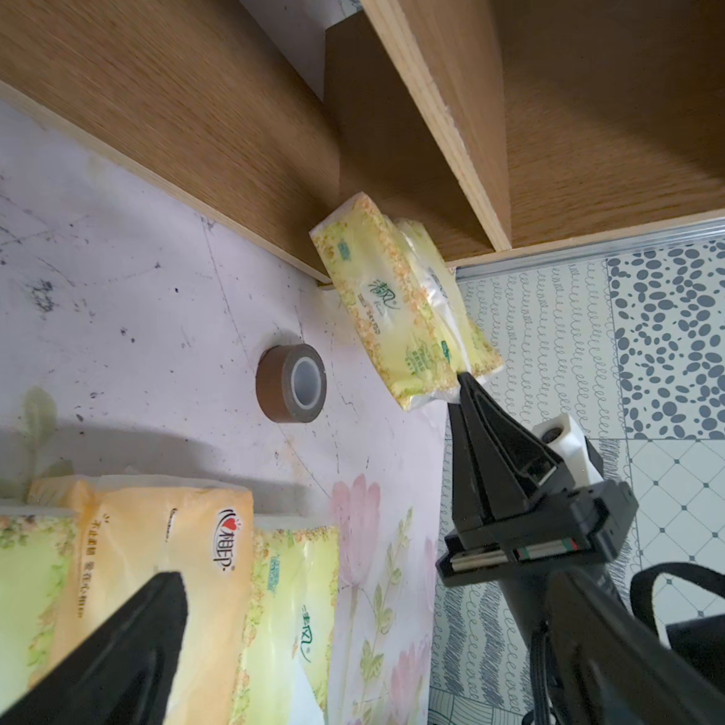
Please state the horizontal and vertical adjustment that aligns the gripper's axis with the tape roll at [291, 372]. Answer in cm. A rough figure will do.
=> The sideways and vertical offset from the gripper's axis to the tape roll at [291, 372] is 6 centimeters left and 6 centimeters down.
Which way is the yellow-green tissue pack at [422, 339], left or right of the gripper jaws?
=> Going by the photo, right.
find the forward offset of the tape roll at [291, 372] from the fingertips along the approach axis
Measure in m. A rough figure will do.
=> The tape roll at [291, 372] is 0.20 meters ahead.
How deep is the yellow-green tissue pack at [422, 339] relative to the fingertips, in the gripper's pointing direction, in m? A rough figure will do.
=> Approx. 0.15 meters.
